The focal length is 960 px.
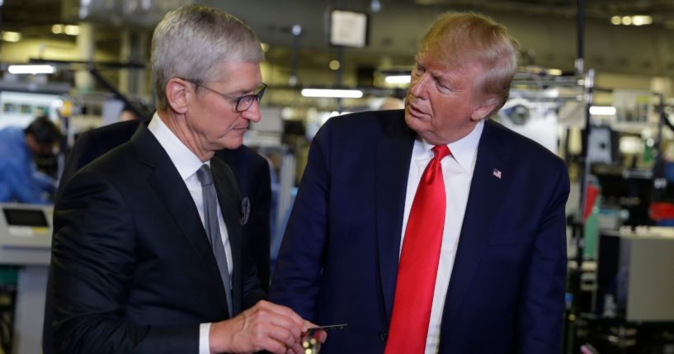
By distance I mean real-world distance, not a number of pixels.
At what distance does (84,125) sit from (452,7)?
32.3ft

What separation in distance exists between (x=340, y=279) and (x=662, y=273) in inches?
173

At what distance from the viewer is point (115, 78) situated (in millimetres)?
25984

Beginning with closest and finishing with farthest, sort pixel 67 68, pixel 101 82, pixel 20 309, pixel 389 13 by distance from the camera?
pixel 20 309
pixel 101 82
pixel 67 68
pixel 389 13

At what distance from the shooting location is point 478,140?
86.6 inches

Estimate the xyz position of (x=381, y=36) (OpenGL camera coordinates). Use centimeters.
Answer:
(86, 271, -1847)

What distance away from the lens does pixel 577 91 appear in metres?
6.74

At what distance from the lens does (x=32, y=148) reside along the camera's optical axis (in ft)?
28.0

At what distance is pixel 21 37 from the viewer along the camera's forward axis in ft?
90.7

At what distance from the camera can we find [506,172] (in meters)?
2.15

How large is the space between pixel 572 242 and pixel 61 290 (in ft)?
17.0

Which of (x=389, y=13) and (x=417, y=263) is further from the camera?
(x=389, y=13)

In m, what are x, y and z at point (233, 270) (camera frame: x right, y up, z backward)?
(-0.21, -0.19, -1.97)

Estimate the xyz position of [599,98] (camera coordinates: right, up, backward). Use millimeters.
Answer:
(6709, 2004, -24453)

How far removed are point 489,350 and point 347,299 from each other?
34 centimetres

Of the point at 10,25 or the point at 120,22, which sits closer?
the point at 120,22

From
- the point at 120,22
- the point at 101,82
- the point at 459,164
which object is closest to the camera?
the point at 459,164

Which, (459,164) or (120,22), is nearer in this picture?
(459,164)

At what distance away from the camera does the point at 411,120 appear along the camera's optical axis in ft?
6.82

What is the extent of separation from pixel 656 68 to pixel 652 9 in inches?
52.0

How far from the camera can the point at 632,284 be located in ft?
19.7

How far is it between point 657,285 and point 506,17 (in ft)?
45.7

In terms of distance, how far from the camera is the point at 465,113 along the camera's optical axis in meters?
2.11
